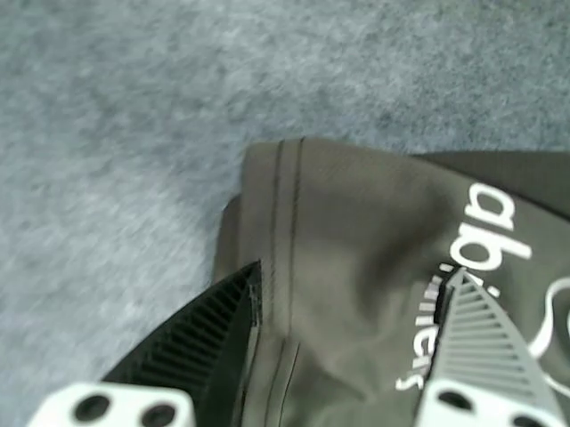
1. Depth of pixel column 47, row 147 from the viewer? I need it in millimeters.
149 mm
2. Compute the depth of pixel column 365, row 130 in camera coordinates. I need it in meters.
0.148 m
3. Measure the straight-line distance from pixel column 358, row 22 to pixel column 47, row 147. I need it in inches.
4.7 in
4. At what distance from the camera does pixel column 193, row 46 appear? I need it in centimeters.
14.1 cm
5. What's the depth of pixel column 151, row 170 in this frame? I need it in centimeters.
15.1 cm
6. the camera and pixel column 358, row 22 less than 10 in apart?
yes
